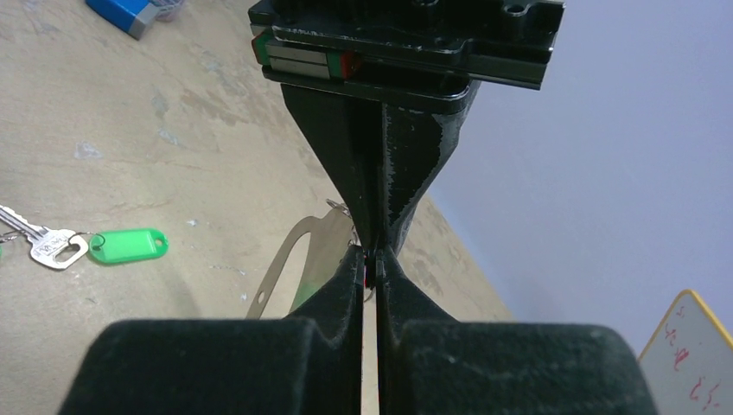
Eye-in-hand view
If you measured straight from the green tag at (117, 246) to the small key at (49, 241) with a ruler, what would you get? -> 3.4 centimeters
Tell me if the green tag at (117, 246) would slide into a 4 centimeters opening without touching the sides. -> Yes
